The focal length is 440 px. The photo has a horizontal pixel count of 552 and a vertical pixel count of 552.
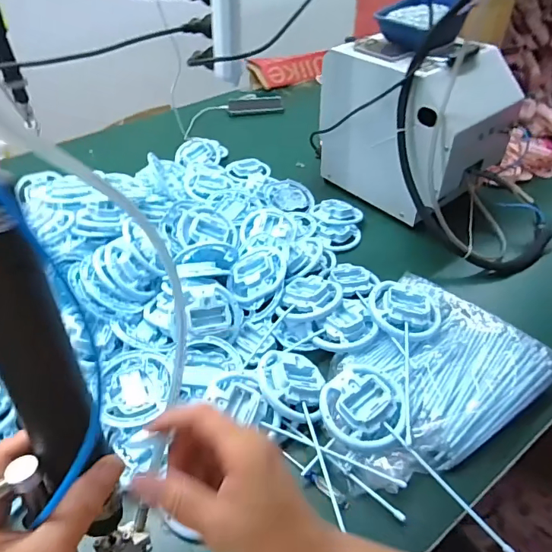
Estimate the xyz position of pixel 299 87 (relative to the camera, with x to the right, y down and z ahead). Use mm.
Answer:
(74, -599, 1396)

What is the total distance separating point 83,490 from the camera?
241mm

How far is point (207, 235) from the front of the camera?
74.3 cm

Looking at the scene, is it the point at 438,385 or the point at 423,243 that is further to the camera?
the point at 423,243

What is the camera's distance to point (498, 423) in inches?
21.12

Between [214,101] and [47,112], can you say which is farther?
[214,101]

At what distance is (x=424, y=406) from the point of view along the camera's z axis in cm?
54.3

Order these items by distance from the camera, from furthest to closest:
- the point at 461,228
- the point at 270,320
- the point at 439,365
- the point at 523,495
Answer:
the point at 523,495
the point at 461,228
the point at 270,320
the point at 439,365

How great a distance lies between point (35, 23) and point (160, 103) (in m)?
0.453

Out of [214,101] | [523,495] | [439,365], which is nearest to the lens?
[439,365]

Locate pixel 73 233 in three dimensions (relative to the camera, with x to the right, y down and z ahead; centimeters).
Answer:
(-32.0, -6.8, 69.6)

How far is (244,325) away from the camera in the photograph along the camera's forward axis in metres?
0.667

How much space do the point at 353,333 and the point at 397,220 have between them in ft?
1.084

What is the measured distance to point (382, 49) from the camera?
79.7 cm

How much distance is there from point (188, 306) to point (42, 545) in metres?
0.398

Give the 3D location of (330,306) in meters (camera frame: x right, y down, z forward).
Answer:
(0.078, 0.044, 0.635)

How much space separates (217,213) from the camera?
81.4cm

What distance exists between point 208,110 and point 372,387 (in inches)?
39.38

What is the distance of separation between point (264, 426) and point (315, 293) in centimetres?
20.8

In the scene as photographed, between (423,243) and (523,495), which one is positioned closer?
(423,243)

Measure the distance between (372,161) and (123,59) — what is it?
0.781m

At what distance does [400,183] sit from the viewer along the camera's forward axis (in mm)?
778

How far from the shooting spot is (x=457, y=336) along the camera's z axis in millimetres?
629
